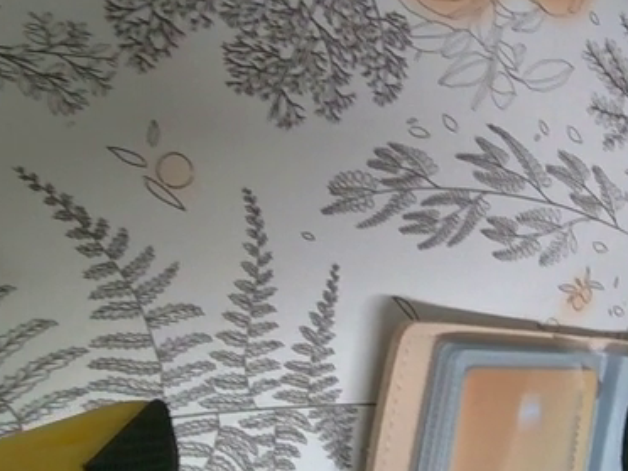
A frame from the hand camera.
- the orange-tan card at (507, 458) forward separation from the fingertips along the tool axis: 0.055 m.
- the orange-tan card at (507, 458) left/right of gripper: Right.
